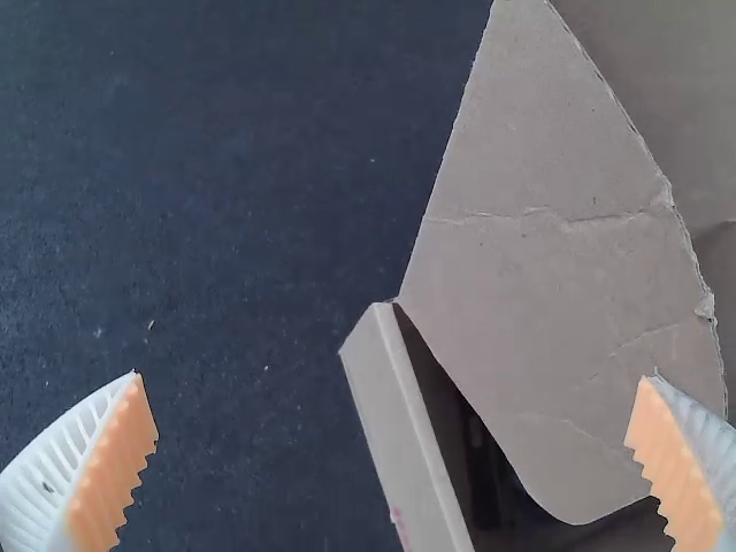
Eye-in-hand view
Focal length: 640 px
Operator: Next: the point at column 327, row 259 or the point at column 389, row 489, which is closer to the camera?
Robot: The point at column 389, row 489.
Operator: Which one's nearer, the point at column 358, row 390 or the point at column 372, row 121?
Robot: The point at column 358, row 390.
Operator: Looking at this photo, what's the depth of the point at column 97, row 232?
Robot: 10.7 inches.
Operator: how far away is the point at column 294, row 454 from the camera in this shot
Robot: 10.4 inches.
